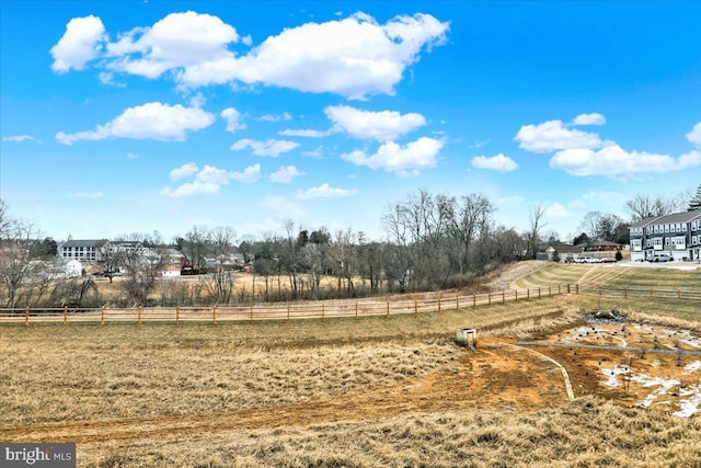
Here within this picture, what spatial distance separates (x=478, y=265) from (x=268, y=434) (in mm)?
70767

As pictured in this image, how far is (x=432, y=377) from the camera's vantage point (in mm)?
17844

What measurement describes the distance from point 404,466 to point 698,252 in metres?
65.5

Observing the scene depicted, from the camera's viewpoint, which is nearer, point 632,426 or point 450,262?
point 632,426

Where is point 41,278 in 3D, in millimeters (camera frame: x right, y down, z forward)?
(-31382, 4555, 43094)

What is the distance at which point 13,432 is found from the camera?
12609 mm

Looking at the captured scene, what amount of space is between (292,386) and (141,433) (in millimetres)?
5717

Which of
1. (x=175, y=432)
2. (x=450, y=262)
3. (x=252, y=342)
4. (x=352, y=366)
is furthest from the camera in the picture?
(x=450, y=262)

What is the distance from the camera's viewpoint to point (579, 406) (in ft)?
43.3

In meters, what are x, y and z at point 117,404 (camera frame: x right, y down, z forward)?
(-8.04, 5.90, 14.68)

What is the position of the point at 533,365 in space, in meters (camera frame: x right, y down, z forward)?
(8.34, 5.97, 19.31)

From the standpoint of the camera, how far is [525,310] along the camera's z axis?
32.2 m

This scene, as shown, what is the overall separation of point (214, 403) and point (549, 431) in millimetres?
10705

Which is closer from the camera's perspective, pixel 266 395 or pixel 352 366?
pixel 266 395

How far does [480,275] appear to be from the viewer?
6975 cm

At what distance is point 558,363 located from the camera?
19609 millimetres

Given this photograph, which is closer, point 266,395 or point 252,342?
point 266,395

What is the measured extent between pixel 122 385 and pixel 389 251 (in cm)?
5527

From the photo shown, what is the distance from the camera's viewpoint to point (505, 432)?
11.3 metres

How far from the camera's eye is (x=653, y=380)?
1667 cm

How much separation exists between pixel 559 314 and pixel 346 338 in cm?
1772

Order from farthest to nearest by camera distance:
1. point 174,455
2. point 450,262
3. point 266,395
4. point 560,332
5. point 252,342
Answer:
point 450,262 → point 560,332 → point 252,342 → point 266,395 → point 174,455

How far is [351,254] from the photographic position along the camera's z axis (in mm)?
67438
